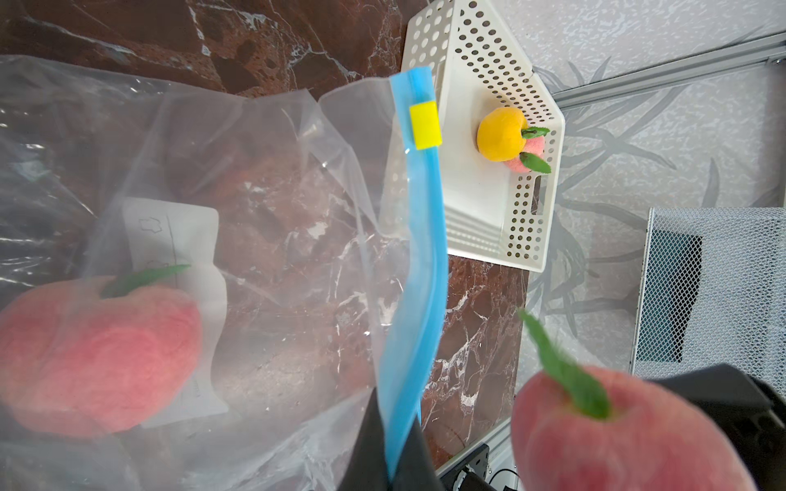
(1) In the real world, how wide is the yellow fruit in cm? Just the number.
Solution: 6.4
